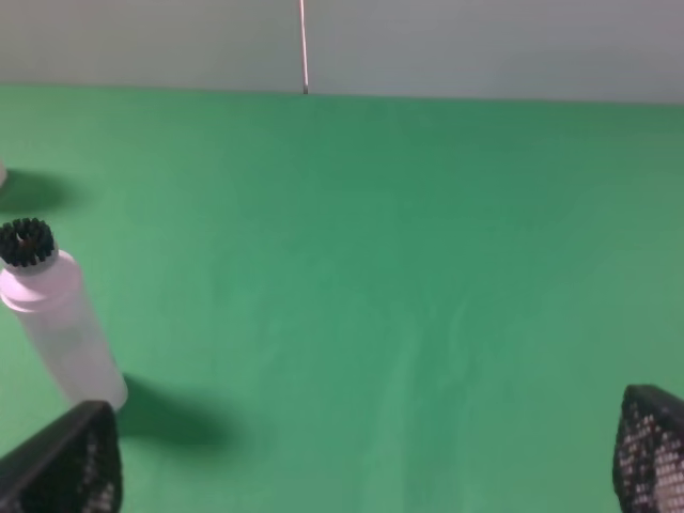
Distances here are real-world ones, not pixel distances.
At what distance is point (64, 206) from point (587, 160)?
1.551 ft

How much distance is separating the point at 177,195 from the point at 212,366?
0.628 feet

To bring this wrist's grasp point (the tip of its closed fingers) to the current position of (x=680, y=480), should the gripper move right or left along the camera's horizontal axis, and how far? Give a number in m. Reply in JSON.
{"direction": "right", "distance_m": 0.048}

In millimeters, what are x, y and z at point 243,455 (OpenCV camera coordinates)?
(-59, 119, 398)

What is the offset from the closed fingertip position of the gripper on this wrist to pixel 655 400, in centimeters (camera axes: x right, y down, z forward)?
(4.8, -0.8, -1.1)

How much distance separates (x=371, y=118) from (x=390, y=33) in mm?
82

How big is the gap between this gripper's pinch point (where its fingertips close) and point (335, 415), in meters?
0.304

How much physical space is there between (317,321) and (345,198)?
142mm

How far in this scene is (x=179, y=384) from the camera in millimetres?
434

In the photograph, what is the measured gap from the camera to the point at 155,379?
0.437 meters

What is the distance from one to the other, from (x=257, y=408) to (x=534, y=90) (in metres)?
0.447

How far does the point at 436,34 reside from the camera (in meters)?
0.630

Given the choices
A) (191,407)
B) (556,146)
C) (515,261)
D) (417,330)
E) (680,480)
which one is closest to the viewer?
(680,480)

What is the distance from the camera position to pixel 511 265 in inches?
20.07

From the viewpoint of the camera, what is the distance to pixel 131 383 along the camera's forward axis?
0.435 metres

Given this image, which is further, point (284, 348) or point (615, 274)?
point (615, 274)

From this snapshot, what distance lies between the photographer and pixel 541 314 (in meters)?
0.474

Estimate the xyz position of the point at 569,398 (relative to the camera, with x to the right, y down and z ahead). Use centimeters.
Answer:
(15.0, 8.9, 42.4)

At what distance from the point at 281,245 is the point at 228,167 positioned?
4.68 inches

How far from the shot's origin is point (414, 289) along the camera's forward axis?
49.3cm

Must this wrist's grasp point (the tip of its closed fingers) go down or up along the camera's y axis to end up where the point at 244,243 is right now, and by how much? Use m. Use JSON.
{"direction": "up", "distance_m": 0.046}

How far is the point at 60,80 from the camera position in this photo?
2.262ft

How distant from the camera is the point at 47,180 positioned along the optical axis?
0.587 m

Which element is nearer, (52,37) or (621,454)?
(621,454)

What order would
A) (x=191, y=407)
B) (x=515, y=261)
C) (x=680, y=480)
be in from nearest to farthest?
(x=680, y=480) < (x=191, y=407) < (x=515, y=261)

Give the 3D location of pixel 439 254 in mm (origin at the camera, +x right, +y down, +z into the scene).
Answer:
(81, -6, 519)
